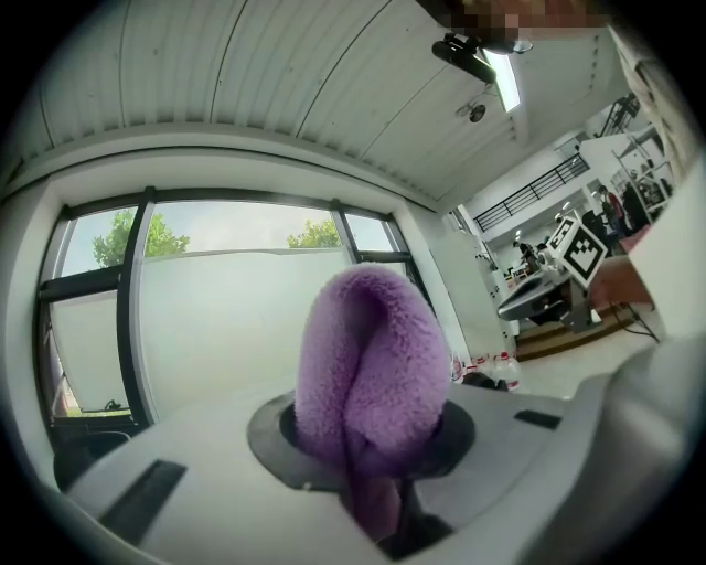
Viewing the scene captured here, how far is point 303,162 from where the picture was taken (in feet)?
4.201

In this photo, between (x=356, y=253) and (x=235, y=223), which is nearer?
(x=235, y=223)

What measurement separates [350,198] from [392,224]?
0.828 m

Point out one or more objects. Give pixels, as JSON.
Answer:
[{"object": "purple cloth", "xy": [371, 371]}]

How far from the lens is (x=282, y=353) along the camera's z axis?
99.2cm

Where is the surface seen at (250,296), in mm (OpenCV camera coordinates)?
(-699, 88, 1009)

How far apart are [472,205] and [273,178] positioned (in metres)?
7.825

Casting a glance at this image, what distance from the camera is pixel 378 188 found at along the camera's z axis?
6.325 feet

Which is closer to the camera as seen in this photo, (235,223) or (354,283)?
(354,283)

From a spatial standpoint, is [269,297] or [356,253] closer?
[269,297]

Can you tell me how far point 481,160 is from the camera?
201.5 cm

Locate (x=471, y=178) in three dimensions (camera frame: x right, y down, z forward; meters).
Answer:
(2.118, -1.916, 2.360)

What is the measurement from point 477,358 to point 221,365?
7.695 ft

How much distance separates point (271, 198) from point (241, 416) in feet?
5.612

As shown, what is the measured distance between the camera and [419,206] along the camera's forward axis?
2601 millimetres

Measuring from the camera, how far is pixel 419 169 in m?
2.068

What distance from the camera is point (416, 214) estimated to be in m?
2.305

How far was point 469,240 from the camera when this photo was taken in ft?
5.899
